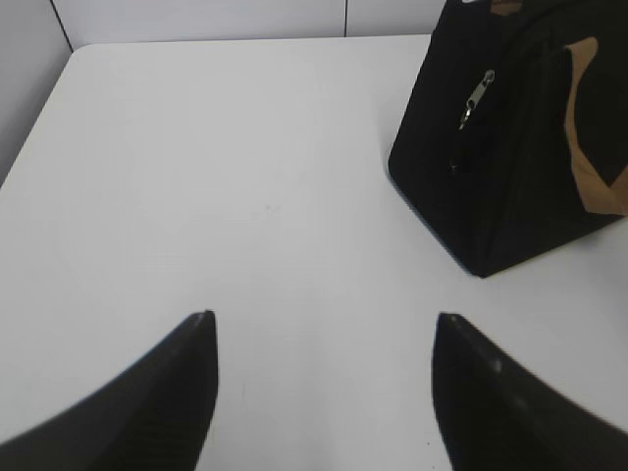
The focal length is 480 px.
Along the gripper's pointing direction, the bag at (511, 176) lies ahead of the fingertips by 22.8 cm.
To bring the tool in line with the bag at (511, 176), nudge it right.
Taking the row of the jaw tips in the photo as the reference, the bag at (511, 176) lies above it.
